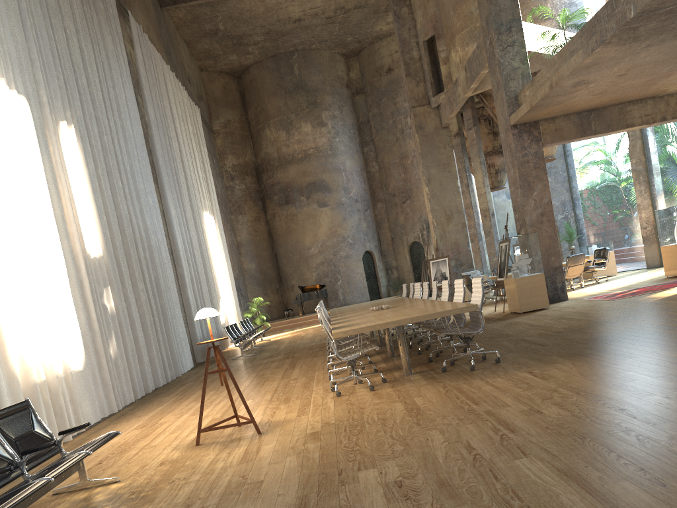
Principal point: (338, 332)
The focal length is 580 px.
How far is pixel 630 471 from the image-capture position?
301cm

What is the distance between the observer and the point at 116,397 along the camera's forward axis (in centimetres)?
854

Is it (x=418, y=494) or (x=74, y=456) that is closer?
(x=418, y=494)

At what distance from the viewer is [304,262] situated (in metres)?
25.9

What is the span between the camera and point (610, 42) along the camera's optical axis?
813cm

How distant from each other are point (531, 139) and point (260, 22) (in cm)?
1412

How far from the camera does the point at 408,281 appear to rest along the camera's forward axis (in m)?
27.1

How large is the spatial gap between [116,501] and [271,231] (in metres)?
23.7

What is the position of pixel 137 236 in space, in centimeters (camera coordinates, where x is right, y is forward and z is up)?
(-385, 1114, 184)

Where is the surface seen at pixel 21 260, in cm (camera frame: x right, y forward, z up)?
(-364, 667, 82)

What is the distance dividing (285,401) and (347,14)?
67.0ft

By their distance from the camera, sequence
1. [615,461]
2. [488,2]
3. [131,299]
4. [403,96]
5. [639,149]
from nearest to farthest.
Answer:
[615,461]
[131,299]
[488,2]
[639,149]
[403,96]

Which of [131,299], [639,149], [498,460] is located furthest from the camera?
[639,149]

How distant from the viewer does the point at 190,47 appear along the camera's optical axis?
22.8m

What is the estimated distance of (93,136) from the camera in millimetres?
9845

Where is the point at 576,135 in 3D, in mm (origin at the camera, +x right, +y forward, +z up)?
(5008, 12241, 4142)

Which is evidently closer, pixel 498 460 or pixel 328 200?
pixel 498 460

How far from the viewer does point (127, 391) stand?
29.9 feet

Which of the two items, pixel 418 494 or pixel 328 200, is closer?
pixel 418 494

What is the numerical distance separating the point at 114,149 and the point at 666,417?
33.7 ft

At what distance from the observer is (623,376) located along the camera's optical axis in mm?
5005

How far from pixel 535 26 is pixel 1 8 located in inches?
441

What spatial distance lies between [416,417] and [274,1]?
2013cm
